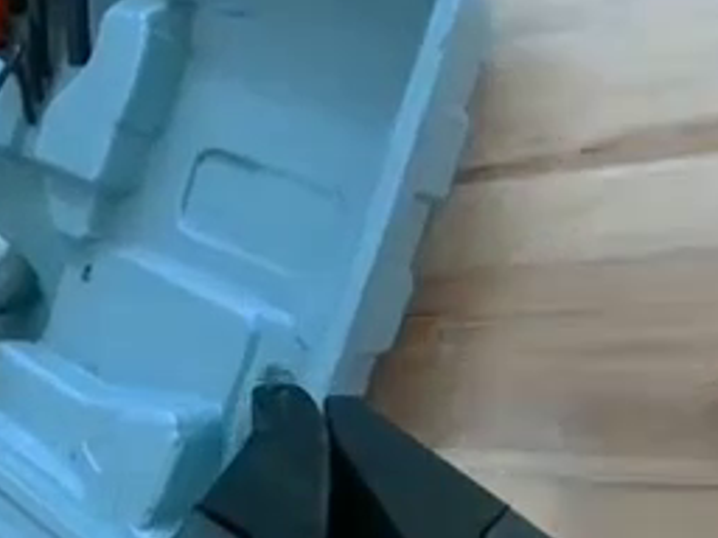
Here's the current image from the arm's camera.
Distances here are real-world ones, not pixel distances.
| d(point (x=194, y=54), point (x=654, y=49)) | 83 mm. |
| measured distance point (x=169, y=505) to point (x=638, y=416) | 76 mm. |
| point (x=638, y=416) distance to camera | 140 mm. |
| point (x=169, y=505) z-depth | 153 mm. |
